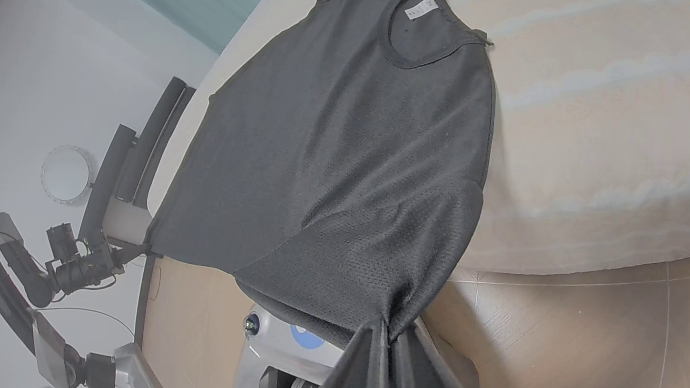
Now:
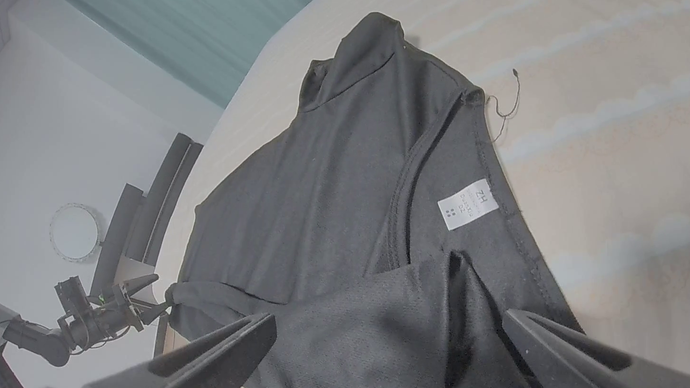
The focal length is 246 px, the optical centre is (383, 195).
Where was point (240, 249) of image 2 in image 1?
[252, 106]
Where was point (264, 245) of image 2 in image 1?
[276, 91]
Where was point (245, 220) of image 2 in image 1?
[258, 88]
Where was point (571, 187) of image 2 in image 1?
[483, 7]
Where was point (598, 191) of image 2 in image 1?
[498, 6]
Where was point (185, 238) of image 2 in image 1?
[188, 142]
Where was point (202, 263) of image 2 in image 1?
[209, 140]
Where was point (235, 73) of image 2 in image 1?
[234, 19]
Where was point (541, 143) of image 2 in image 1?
out of view
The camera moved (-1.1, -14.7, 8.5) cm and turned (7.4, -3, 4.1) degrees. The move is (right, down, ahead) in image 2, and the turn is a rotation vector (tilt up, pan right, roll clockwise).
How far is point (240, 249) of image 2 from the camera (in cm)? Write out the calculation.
In image 1: (252, 106)
Lens distortion: too large to triangulate
Depth ≈ 28.3 cm
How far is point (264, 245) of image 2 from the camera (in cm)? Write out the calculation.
In image 1: (276, 91)
Lens distortion: too large to triangulate
Depth ≈ 24.8 cm
